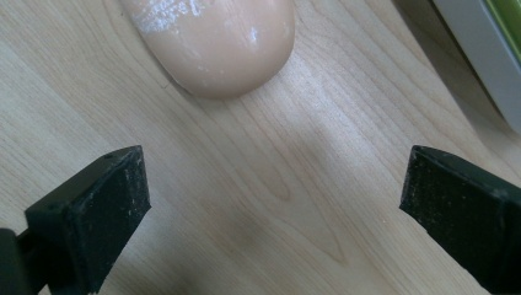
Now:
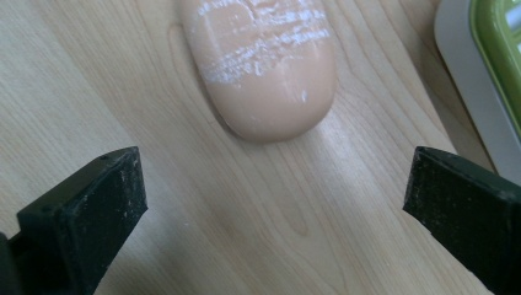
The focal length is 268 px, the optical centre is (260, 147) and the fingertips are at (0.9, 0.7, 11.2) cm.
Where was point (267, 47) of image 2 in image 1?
out of view
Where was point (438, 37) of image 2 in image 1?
out of view
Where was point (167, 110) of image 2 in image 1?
[114, 78]
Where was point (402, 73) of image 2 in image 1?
[373, 3]
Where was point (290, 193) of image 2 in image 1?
[265, 155]
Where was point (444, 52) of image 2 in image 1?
out of view
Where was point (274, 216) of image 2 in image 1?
[251, 183]
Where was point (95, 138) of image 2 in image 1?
[40, 119]
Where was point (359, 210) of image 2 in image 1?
[344, 165]
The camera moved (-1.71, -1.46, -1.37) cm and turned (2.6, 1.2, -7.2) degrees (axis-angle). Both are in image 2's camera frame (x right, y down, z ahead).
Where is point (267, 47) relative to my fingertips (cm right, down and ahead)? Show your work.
Match in image 1: out of view, so can't triangulate
Depth by eye ~ 10.3 cm
Right of the camera = (x - centre x) * depth / focal length = (267 - 260) * 10.3 / 268 = 0.3 cm
Down from the camera = (y - centre y) * depth / focal length = (47 - 147) * 10.3 / 268 = -3.8 cm
From the fingertips = (right, down, depth) - fingertips = (0.3, -3.8, 10.3) - (0.9, 0.7, 11.2) = (-0.6, -4.5, -0.9) cm
Between the fingers? no
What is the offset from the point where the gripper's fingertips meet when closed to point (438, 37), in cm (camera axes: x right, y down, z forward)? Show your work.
Match in image 1: out of view, so can't triangulate
Depth by eye ~ 12.7 cm
Right of the camera = (x - centre x) * depth / focal length = (438 - 260) * 12.7 / 268 = 8.4 cm
Down from the camera = (y - centre y) * depth / focal length = (37 - 147) * 12.7 / 268 = -5.2 cm
From the fingertips = (right, down, depth) - fingertips = (8.4, -5.2, 12.7) - (0.9, 0.7, 11.2) = (7.5, -5.9, 1.5) cm
Between the fingers? no
